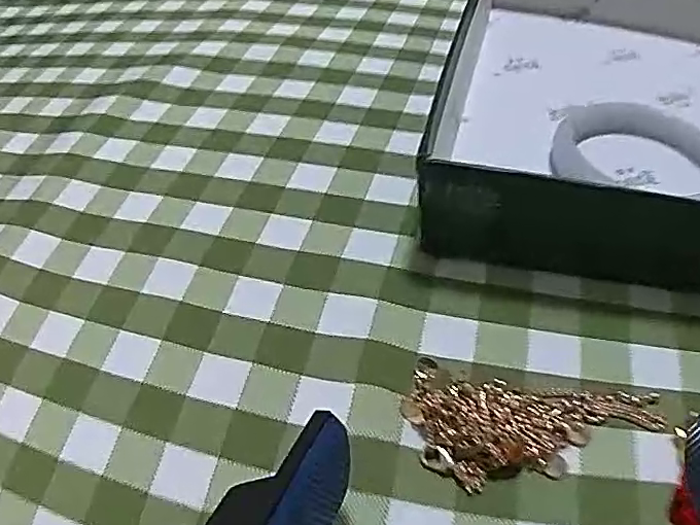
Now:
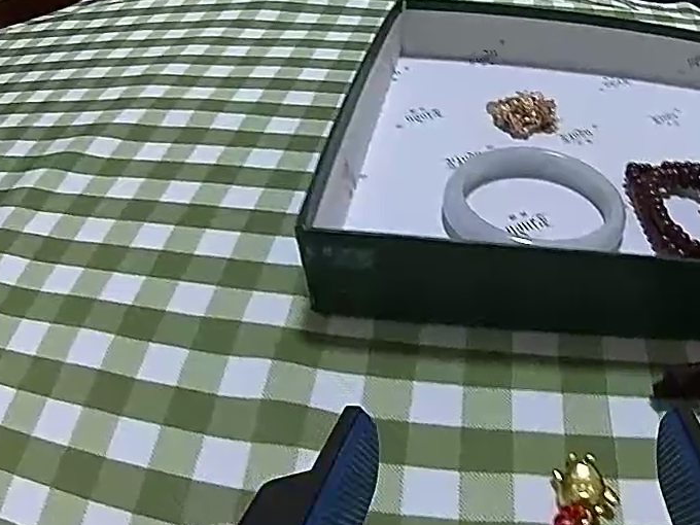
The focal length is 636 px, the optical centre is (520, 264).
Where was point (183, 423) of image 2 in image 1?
[277, 362]
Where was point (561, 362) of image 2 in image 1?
[675, 320]
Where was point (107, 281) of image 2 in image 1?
[189, 210]
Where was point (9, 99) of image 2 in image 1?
[74, 29]
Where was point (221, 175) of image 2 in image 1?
[312, 110]
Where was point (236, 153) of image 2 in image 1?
[326, 90]
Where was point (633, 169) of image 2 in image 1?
out of view
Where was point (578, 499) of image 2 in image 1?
out of view
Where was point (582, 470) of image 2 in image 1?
out of view
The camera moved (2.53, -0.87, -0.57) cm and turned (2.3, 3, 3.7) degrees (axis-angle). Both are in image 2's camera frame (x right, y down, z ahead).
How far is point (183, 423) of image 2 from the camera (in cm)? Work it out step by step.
Match in image 1: (277, 362)
Lens distortion: too large to triangulate
Depth by eye ≈ 15.5 cm
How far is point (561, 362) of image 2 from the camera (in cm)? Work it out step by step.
Match in image 1: (675, 320)
Lens distortion: small
With the camera's turn undone = (675, 320) rotated by (-2.3, -3, -3.7) degrees = (645, 336)
Disparity in x = 645 − 561 = 84 px
Pixels from centre = 645 − 520 = 125 px
Depth = (focal length × move right − pixels from centre × move ahead) ÷ disparity = (636 × 2.53 − 125 × (-0.57)) ÷ 84 = (1609.08 − (-71.25)) ÷ 84 = 1680.33 ÷ 84 = 20.0 cm
